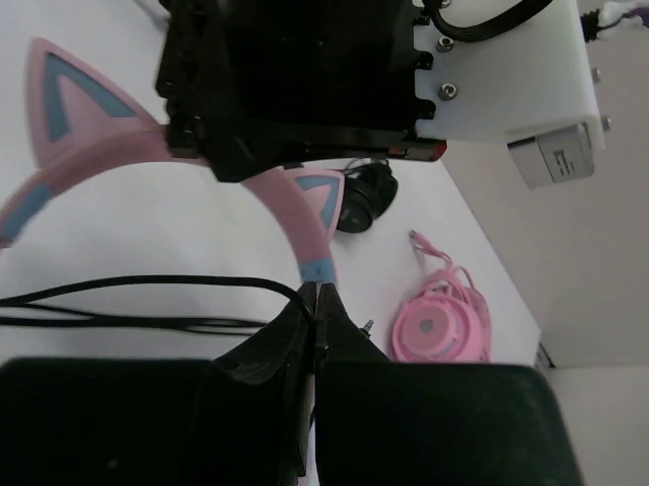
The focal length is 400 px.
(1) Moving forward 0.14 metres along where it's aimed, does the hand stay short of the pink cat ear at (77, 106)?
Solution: No.
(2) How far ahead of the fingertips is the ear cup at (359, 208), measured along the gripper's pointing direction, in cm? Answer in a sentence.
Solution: The ear cup at (359, 208) lies ahead of the gripper tips, along the gripper axis, by 23.1 centimetres.
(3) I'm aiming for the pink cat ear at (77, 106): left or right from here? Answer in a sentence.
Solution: Relative to the gripper, the pink cat ear at (77, 106) is on the left.
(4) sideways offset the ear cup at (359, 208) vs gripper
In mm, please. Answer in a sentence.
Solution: The arm's lateral step to align the jaws with the ear cup at (359, 208) is 33 millimetres right.
